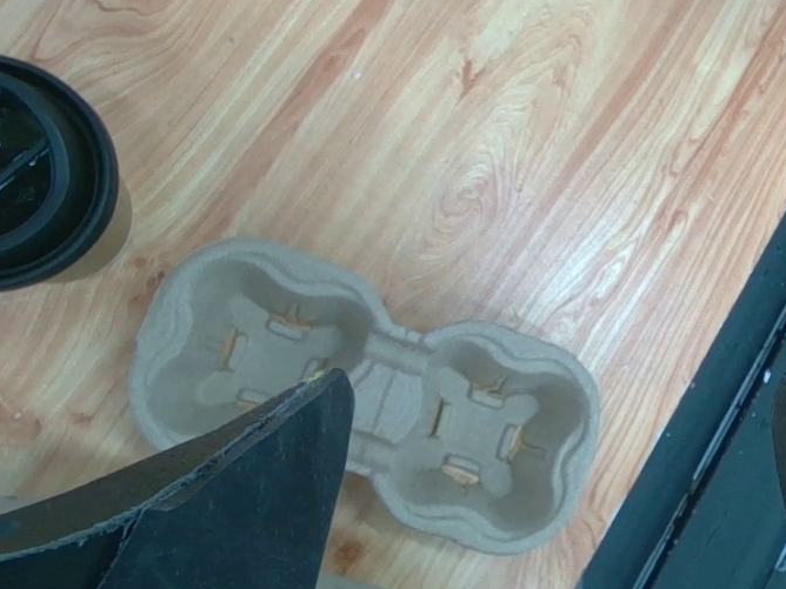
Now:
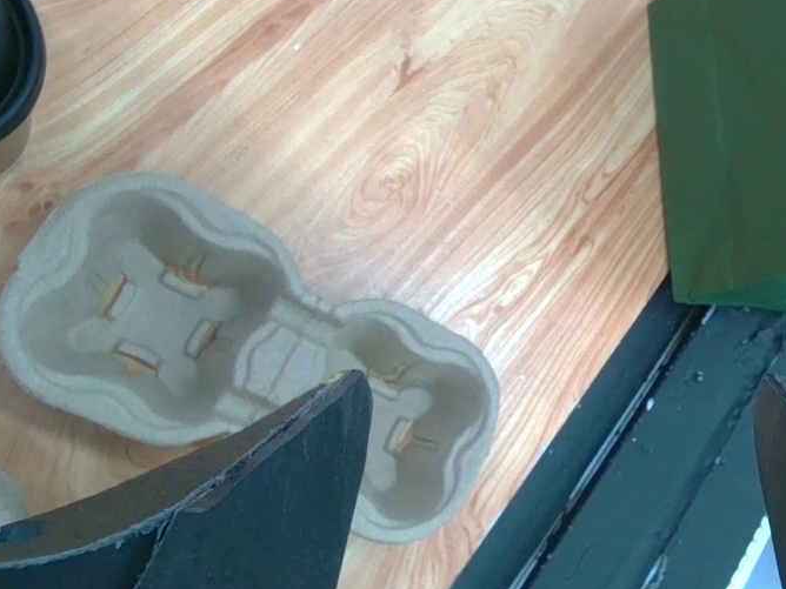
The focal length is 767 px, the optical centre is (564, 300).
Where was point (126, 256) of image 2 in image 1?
[234, 311]
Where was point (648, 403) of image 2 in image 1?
[766, 375]
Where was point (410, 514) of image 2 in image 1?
[525, 523]
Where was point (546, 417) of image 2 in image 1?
[657, 404]
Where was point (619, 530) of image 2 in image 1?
[747, 508]
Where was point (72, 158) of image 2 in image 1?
[173, 227]
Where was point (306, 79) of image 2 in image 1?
[372, 106]
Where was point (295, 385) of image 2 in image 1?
[397, 416]
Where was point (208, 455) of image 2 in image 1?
on the gripper
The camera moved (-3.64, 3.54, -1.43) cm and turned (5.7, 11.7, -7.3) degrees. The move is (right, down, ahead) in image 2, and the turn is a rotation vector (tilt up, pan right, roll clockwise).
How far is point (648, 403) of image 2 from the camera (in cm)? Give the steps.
Match in image 1: (766, 375)
Lens distortion: small
Without the rotation = (766, 375) rotated by (-5.7, -11.7, 7.3) degrees = (591, 465)
Parallax in y = 465 − 403 = 62 px
Pixels from centre = 465 − 300 = 165 px
Depth = (focal length × move down − pixels from centre × move ahead) ÷ parallax = (767 × 3.54 − 165 × (-1.43)) ÷ 62 = (2715.18 − (-235.95)) ÷ 62 = 2951.13 ÷ 62 = 47.6 cm
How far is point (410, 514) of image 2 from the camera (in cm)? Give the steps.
Match in image 1: (525, 523)
Lens distortion: small
Without the rotation = (525, 523) rotated by (-5.7, -11.7, 7.3) degrees = (324, 601)
Parallax in y = 601 − 514 = 87 px
Pixels from centre = 601 − 300 = 301 px
Depth = (focal length × move down − pixels from centre × move ahead) ÷ parallax = (767 × 3.54 − 301 × (-1.43)) ÷ 87 = (2715.18 − (-430.43)) ÷ 87 = 3145.61 ÷ 87 = 36.2 cm
